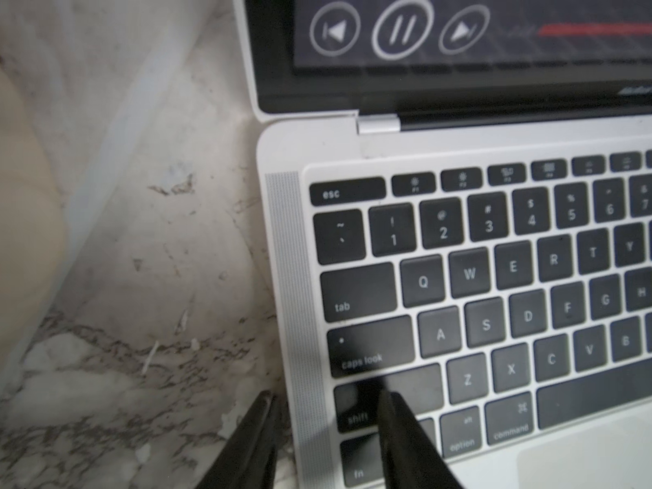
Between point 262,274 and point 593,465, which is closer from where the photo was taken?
point 262,274

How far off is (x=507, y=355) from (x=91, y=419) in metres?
0.15

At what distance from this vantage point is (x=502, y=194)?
0.10m

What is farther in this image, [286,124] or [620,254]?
[620,254]

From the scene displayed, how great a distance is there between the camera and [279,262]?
9.2 cm

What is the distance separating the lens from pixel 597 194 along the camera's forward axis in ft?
0.37

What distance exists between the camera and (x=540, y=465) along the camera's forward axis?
112 millimetres

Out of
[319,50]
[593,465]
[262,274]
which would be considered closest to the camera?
[319,50]

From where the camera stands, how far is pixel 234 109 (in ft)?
0.31

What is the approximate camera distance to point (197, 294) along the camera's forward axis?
0.307ft

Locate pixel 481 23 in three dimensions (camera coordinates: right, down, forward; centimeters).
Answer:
(3.9, -5.2, 7.0)

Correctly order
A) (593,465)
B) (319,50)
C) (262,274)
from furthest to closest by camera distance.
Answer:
(593,465) → (262,274) → (319,50)

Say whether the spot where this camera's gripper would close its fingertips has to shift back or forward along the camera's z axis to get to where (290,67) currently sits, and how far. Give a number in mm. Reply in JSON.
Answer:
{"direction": "back", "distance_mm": 20}

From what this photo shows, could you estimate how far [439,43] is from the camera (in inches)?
2.89

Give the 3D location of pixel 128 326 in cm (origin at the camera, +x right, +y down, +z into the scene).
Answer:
(-6.6, 2.6, 9.2)

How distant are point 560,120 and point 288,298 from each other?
0.12m

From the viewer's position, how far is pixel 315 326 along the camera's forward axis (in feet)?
0.31

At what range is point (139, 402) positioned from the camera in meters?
0.09

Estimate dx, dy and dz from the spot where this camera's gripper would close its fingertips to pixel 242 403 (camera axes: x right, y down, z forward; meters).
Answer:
(-0.030, 0.000, 0.001)

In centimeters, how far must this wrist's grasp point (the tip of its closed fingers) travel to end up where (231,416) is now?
3.4

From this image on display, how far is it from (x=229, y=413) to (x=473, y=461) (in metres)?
0.10

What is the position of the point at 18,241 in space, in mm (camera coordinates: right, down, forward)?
(-90, -1, 80)

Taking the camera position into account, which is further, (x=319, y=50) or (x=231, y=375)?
(x=231, y=375)

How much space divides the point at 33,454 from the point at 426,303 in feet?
0.46

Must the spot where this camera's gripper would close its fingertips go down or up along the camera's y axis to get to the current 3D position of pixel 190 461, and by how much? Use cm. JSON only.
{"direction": "down", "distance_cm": 1.9}

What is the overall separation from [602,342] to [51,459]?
209 mm

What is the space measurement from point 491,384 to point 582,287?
0.05 metres
